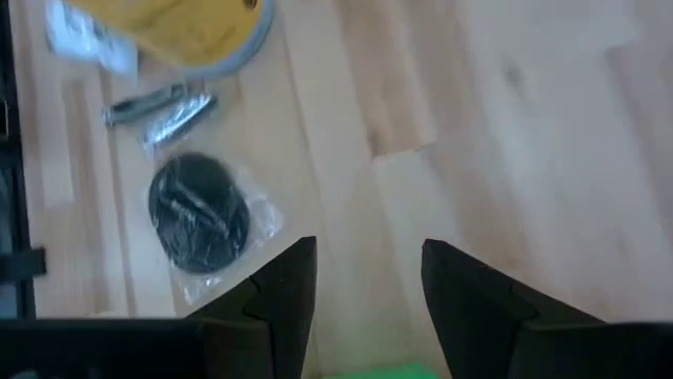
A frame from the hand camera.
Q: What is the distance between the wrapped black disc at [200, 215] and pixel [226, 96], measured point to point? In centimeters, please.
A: 9.6 cm
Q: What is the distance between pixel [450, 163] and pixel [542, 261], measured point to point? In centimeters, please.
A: 8.1 cm
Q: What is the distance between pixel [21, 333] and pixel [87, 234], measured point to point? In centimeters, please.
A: 31.5 cm
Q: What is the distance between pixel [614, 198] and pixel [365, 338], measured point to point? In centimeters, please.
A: 17.5 cm
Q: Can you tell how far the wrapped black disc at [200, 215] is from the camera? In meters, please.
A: 0.253 m
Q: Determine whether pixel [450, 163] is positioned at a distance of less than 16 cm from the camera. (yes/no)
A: No
